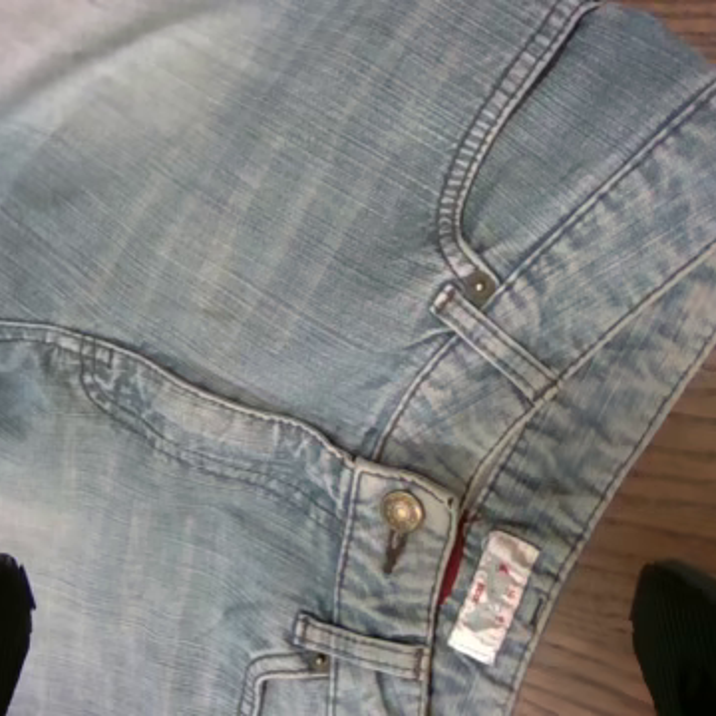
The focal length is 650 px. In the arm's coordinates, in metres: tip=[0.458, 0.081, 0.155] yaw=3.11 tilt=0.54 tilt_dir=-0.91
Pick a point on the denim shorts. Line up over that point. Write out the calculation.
Denim shorts: pixel (351, 241)
Going straight down, the gripper lands at: (486, 439)
Error right in the picture ≈ -0.055 m
Error up in the picture ≈ 0.077 m
Picture right, in the arm's axes = (cos(yaw), sin(yaw)) = (cos(3.11), sin(3.11)) = (-1.000, 0.032)
Picture up, in the arm's axes = (-sin(yaw), cos(yaw)) = (-0.032, -1.000)
Move = error right · picture right + error up · picture up = -0.055 · (-1.000, 0.032) + 0.077 · (-0.032, -1.000) = (0.053, -0.079) m
Goal = tip + move = (0.458, 0.081) + (0.053, -0.079) = (0.511, 0.002) m
Distance to move = √(0.053² + (-0.079)²) = 0.095 m
Lined up to begin with (within 0.02 m)? 0.095 ≥ 0.02, so no
